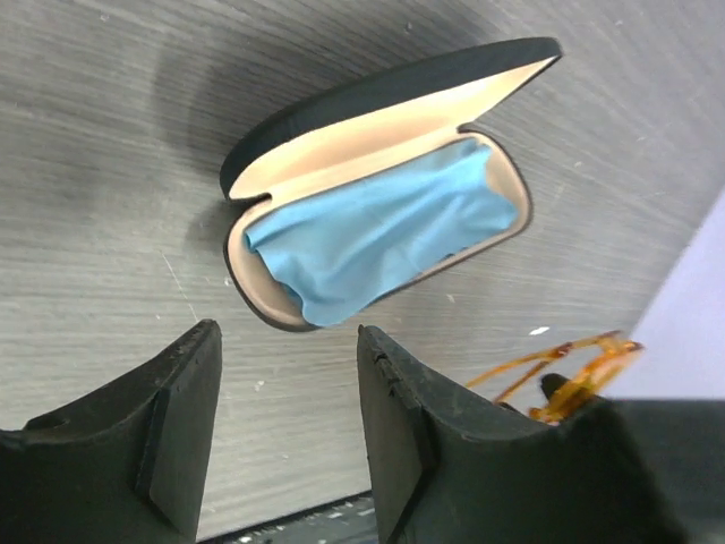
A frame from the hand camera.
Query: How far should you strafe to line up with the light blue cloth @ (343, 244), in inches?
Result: Best guess: 0.9 in to the right.
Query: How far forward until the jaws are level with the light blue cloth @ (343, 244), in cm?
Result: I'd say 6.2 cm.
